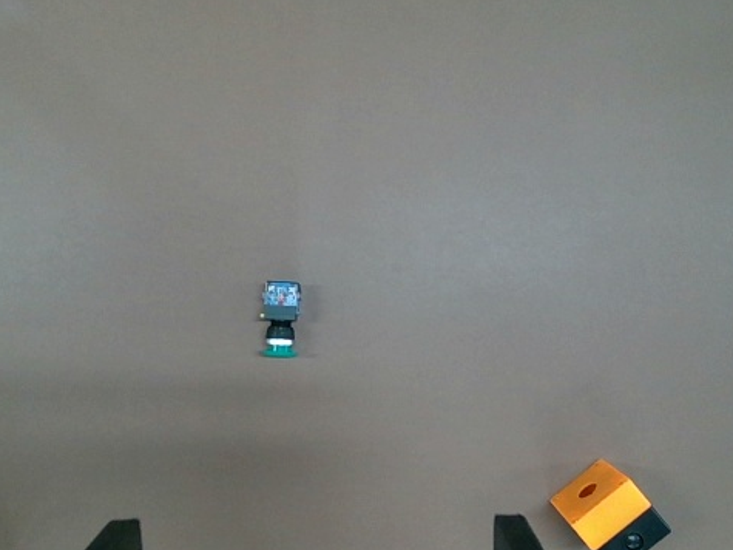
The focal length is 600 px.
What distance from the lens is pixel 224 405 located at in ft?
2.09

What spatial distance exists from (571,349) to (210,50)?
50.2 centimetres

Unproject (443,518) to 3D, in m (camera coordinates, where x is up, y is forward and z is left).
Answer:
(-0.263, 0.632, -0.083)

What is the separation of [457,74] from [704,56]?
0.853ft

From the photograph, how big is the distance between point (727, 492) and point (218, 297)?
1.923 feet

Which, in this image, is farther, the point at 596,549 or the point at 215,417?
the point at 215,417

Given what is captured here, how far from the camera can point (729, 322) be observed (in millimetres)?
633

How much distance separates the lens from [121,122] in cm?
64.8

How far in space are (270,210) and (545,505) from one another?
1.423 ft

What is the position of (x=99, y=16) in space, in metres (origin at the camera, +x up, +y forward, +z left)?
(0.279, 0.652, 0.288)

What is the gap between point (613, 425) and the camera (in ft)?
2.08

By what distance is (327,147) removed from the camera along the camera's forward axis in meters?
0.65

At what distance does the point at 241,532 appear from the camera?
24.92 inches

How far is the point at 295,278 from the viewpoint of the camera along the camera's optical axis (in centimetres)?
64.1

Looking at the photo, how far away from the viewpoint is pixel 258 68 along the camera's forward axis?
64.8 cm

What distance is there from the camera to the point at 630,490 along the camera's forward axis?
55.9 cm

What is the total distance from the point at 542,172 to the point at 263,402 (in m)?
0.39

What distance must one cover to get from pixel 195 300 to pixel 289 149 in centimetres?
19.1

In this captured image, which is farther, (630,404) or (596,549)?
(630,404)

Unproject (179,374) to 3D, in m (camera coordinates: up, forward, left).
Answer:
(-0.108, 0.640, 0.203)
